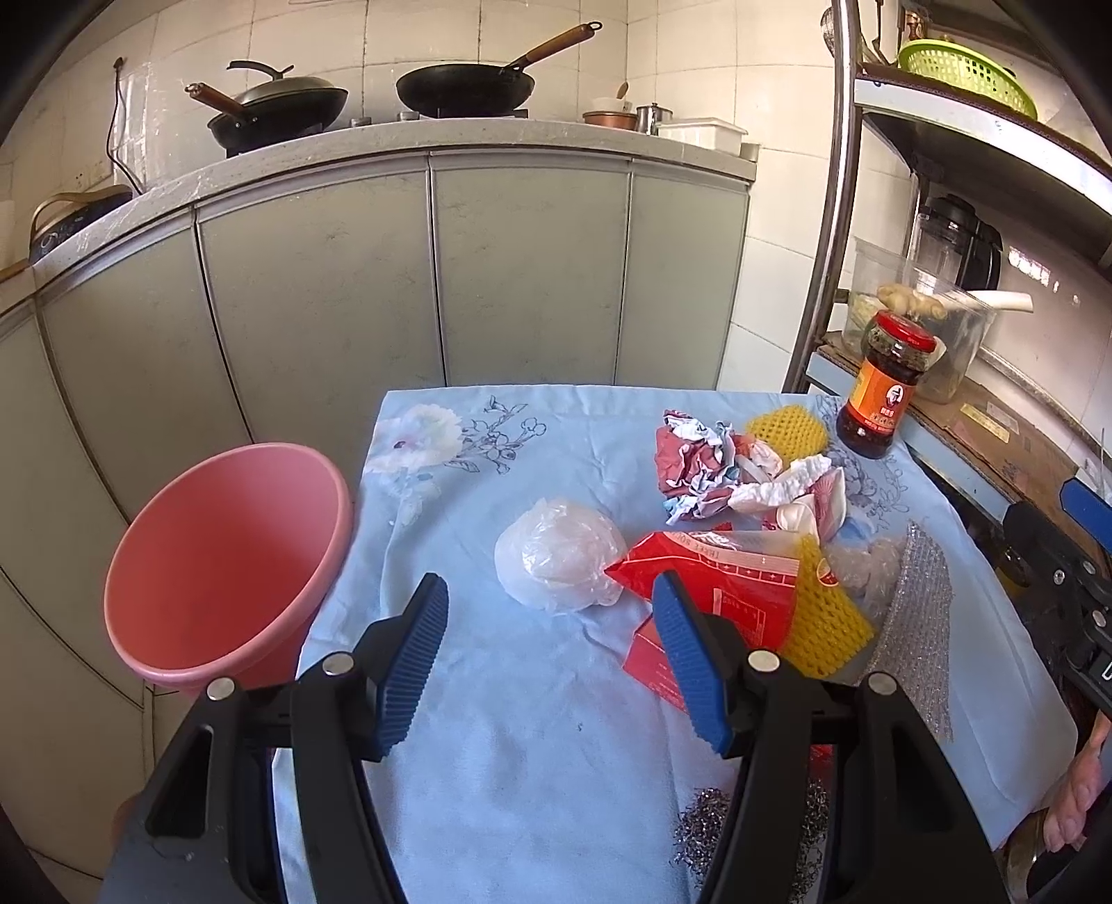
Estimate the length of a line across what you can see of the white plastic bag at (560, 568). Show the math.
Actual span ≈ 5.7 cm
Edges: (560, 498), (560, 612)
Span in pixels = 612 - 498 = 114 px
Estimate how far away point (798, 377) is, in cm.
51.4
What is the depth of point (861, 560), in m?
0.20
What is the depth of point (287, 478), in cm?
31.3
